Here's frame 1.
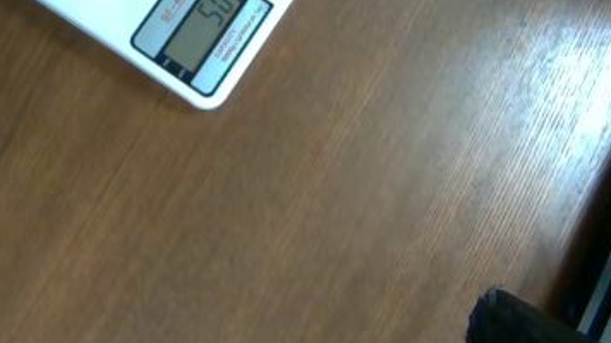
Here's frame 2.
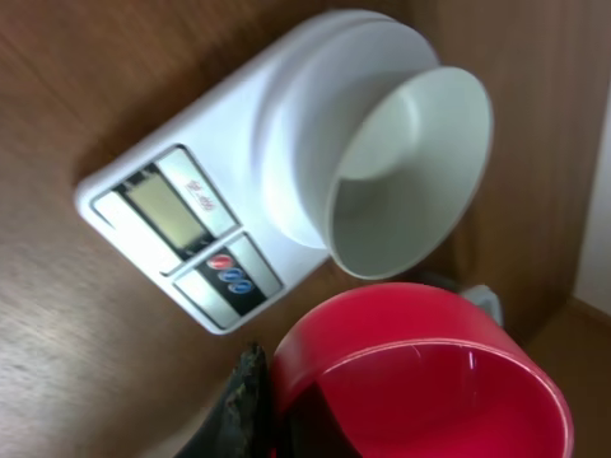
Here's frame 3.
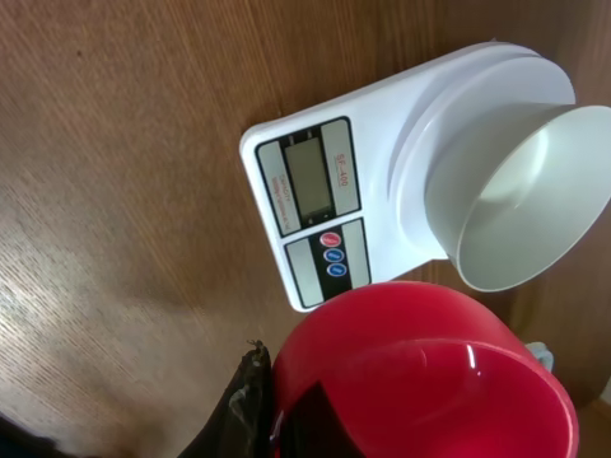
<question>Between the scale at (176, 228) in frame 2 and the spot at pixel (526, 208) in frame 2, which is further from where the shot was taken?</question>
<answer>the spot at pixel (526, 208) in frame 2</answer>
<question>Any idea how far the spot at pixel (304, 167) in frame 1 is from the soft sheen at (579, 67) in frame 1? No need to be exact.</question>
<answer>approximately 18 cm</answer>
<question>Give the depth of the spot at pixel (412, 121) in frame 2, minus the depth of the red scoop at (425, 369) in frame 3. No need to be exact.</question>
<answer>16 cm</answer>
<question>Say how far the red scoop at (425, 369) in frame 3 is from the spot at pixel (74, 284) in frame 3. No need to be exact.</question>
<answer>approximately 21 cm</answer>
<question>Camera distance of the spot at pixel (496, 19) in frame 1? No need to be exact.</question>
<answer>approximately 36 cm</answer>
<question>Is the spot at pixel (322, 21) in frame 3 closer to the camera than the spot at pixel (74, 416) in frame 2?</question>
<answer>yes</answer>
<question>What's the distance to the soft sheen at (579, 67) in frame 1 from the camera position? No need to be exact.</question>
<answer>approximately 37 cm</answer>
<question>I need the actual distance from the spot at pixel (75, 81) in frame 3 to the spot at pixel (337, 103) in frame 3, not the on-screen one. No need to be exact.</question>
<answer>approximately 13 cm</answer>
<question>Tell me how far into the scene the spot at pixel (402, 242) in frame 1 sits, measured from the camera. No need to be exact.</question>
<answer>approximately 34 cm</answer>
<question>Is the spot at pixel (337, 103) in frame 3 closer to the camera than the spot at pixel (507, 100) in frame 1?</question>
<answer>yes</answer>
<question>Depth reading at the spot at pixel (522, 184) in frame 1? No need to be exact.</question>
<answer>approximately 35 cm</answer>
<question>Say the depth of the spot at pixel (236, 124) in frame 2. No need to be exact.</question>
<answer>approximately 21 cm</answer>
